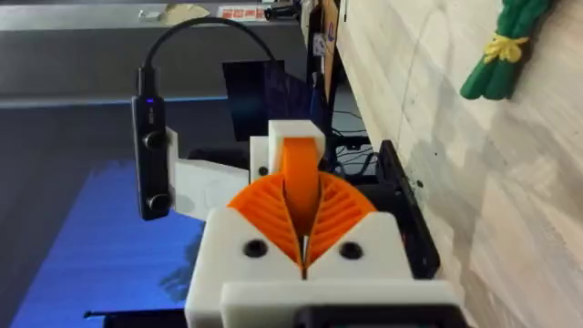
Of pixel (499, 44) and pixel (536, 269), pixel (536, 269) is lower.
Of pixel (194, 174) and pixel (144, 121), pixel (194, 174) is lower.
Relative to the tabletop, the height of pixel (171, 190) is 28.0 cm.
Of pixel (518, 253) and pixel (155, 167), pixel (155, 167) is higher.
